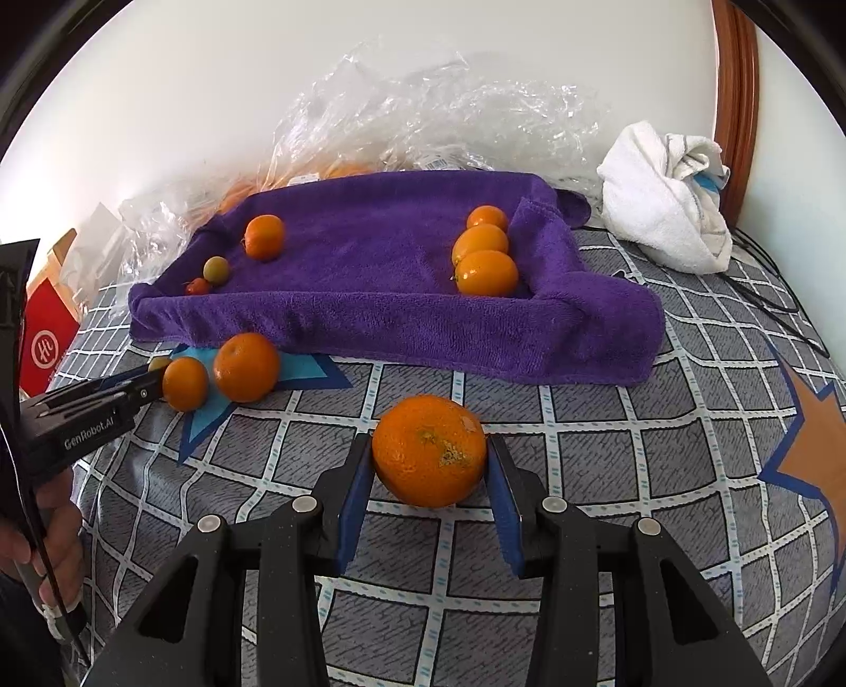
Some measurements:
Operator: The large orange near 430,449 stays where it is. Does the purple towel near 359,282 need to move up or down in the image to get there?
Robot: down
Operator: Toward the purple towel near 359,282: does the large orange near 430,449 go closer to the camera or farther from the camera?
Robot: farther
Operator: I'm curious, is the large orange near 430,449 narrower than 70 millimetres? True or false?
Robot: True.
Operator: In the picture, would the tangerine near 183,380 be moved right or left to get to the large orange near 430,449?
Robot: right
